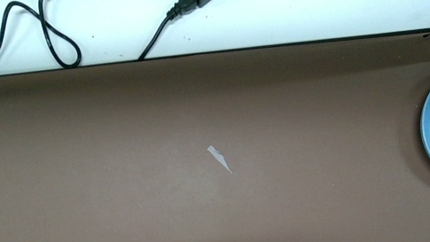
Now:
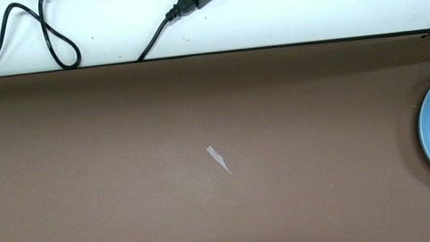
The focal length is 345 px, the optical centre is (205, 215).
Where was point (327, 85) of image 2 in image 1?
[329, 84]
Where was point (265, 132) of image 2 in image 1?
[266, 132]
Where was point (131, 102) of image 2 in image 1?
[132, 101]
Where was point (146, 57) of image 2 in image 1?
[147, 56]
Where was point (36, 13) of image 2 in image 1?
[36, 12]
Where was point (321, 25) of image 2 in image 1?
[323, 24]
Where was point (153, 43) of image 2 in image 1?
[154, 42]
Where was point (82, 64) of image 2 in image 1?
[82, 63]
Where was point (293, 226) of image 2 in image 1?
[295, 226]
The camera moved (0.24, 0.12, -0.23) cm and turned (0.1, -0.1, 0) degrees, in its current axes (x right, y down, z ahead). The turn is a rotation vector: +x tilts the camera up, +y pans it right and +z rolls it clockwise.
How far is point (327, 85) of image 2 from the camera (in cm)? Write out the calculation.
In image 1: (329, 84)
Lens distortion: small
Without the rotation = (329, 84) rotated by (-0.1, 0.1, 0) degrees = (330, 85)
Disparity in x = 330 - 327 = 3 px, too small to triangulate
Depth by eye ≈ 54.7 cm
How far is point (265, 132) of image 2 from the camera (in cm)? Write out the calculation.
In image 1: (266, 132)
Lens distortion: small
Without the rotation = (266, 132) rotated by (-0.1, 0.1, 0) degrees = (267, 133)
Disparity in x = 267 - 265 = 2 px, too small to triangulate
Depth by eye ≈ 54.4 cm
